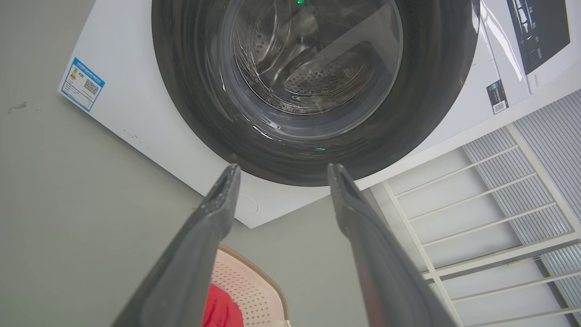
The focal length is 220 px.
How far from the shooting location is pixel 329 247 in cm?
112.4

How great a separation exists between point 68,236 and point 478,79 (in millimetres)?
817

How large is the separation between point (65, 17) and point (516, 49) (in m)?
1.128

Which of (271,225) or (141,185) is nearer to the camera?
(141,185)

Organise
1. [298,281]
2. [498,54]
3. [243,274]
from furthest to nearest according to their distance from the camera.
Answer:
[298,281]
[243,274]
[498,54]

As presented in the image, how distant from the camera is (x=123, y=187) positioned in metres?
0.529

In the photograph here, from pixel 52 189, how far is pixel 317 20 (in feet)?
2.003

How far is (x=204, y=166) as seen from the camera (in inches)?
23.08

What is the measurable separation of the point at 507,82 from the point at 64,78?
2.957 feet

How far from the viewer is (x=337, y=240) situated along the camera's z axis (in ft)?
4.014

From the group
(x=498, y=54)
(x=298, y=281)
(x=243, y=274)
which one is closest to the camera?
(x=498, y=54)

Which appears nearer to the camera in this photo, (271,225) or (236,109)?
(236,109)

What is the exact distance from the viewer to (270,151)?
19.11 inches

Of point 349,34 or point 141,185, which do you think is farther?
point 141,185

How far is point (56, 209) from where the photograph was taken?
1.350 ft

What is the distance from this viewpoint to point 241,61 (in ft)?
1.474

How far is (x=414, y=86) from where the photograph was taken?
14.73 inches

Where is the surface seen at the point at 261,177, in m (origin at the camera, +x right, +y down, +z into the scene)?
(-0.065, 0.049, 0.511)

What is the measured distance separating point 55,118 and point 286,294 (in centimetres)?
80.8

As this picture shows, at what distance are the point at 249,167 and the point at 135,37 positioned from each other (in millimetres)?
328

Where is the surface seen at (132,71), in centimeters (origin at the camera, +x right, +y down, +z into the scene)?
(-31.7, -17.1, 44.1)

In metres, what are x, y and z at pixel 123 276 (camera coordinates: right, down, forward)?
(-0.341, 0.248, 0.440)

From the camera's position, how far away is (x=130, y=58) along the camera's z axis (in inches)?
16.73
